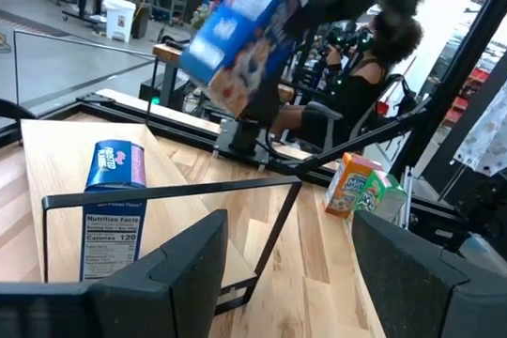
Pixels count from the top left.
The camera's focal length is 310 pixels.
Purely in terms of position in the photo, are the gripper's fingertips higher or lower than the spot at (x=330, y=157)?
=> lower
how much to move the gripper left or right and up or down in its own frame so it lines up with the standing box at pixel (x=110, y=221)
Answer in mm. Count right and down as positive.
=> [-126, 56]
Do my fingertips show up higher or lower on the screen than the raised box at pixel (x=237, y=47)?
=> lower
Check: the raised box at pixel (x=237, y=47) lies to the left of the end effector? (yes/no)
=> yes
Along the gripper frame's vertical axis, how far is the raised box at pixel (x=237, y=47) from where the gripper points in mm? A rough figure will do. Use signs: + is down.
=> -67
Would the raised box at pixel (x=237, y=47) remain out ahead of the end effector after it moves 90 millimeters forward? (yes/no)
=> yes
